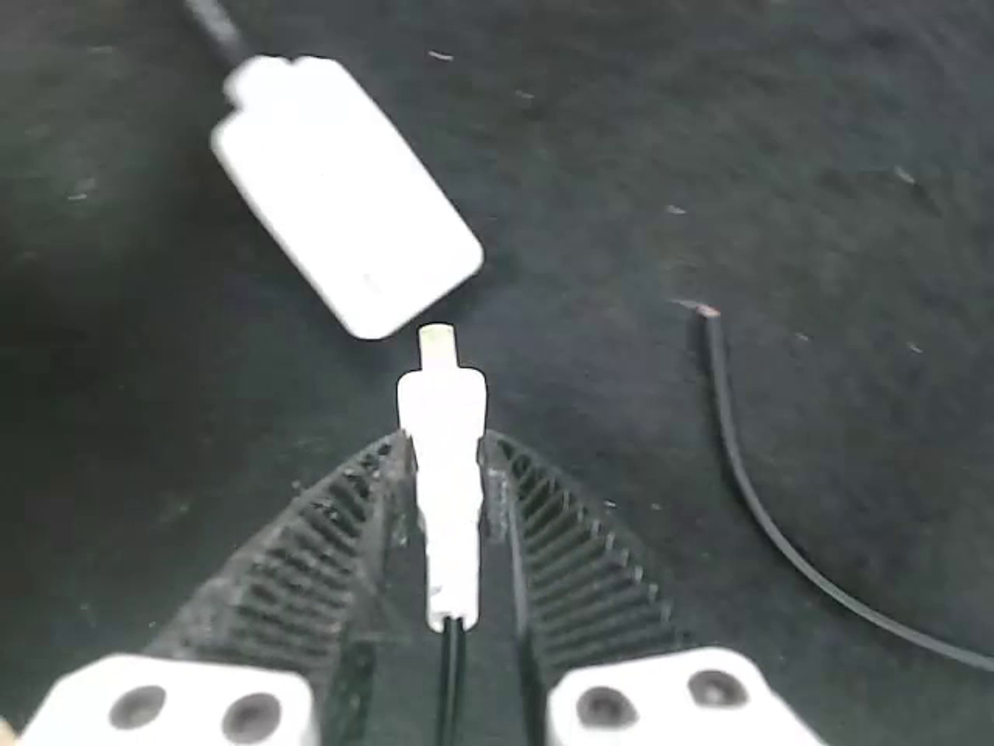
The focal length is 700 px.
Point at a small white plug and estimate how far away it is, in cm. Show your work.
Pixel: (446, 421)
Edge pixels: (442, 324), (442, 630)
Size in pixels = 630 - 324 = 306 px
Real size ≈ 5.4 cm
Depth = focal length · real size / size in pixels = 700 · 5.4 / 306 = 12.4 cm
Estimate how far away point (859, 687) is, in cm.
17.3
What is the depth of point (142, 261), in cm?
15.3
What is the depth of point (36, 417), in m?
0.16
